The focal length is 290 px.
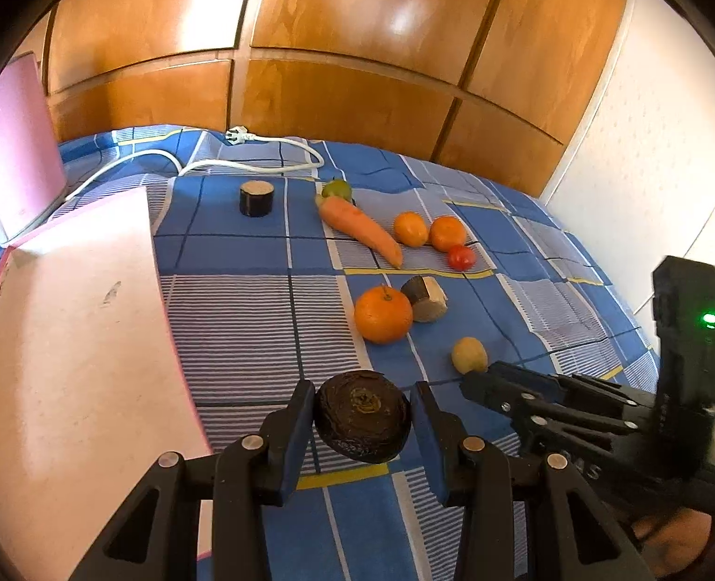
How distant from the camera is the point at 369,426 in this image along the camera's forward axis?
3.97 inches

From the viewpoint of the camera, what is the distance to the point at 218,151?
34.9 centimetres

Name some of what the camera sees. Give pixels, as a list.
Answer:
- pink board (78, 360)

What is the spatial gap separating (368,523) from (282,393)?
86 mm

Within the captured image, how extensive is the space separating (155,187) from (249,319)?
0.668 ft

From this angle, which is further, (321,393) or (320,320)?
(320,320)

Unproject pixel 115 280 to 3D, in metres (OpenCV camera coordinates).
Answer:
(-0.188, -0.012, 0.165)

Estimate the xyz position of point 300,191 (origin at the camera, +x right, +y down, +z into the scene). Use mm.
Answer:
(-63, -112, 305)

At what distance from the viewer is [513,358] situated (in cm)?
20.5

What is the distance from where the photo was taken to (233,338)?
0.549 ft

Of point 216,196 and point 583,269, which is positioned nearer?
point 216,196

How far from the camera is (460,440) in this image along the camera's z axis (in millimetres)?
74

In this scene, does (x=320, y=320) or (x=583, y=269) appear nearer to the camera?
(x=320, y=320)

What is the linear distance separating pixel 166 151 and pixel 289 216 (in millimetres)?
264

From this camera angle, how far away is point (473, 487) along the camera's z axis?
0.191 feet

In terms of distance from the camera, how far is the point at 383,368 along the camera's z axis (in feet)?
0.586

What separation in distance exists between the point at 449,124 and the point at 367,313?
48.2cm

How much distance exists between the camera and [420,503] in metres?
0.119
